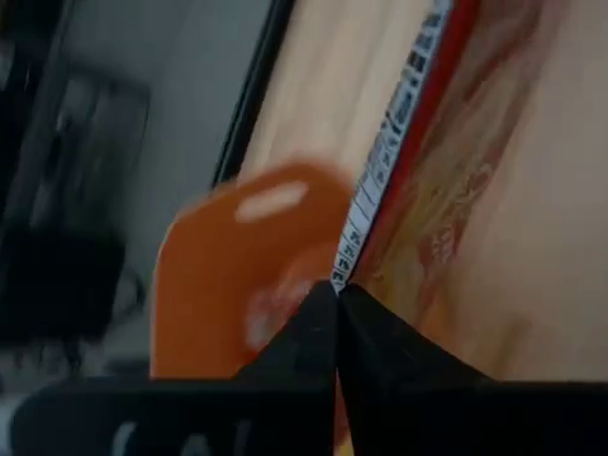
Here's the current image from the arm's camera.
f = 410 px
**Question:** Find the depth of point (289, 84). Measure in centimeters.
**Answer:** 42.6

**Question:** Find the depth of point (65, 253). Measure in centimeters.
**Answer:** 213.1

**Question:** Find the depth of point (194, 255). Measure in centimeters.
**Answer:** 30.6

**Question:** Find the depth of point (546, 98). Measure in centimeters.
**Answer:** 26.4

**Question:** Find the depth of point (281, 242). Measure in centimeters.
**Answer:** 30.3

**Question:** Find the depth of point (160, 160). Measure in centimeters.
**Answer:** 227.6

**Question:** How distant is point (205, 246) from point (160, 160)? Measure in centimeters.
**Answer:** 213.5

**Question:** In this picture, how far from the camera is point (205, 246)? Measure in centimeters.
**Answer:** 30.6

